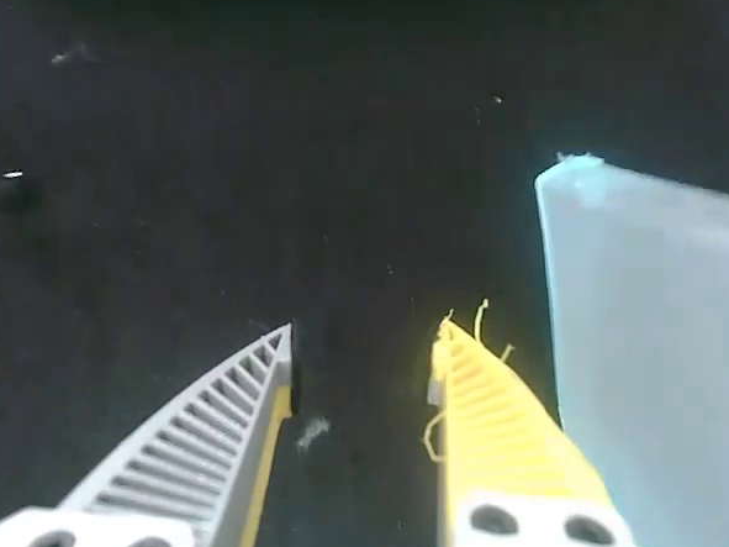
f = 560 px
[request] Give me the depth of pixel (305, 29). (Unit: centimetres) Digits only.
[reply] 30
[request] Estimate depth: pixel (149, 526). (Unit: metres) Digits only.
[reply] 0.07
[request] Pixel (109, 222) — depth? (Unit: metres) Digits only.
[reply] 0.27
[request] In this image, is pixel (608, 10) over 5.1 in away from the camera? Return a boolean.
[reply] True
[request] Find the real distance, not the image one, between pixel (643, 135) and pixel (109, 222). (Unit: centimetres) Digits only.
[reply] 27
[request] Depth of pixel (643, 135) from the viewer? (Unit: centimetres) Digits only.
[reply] 30
